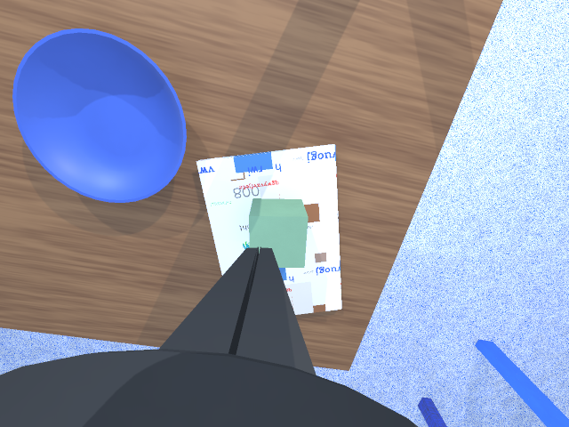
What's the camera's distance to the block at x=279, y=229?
25.6 cm
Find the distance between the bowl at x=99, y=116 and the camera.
27.0 cm
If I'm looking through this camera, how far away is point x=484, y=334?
146.6 cm
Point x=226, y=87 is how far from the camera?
27.0 cm
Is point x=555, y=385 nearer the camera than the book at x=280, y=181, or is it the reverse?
The book at x=280, y=181
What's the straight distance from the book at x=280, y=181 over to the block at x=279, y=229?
6.6 cm
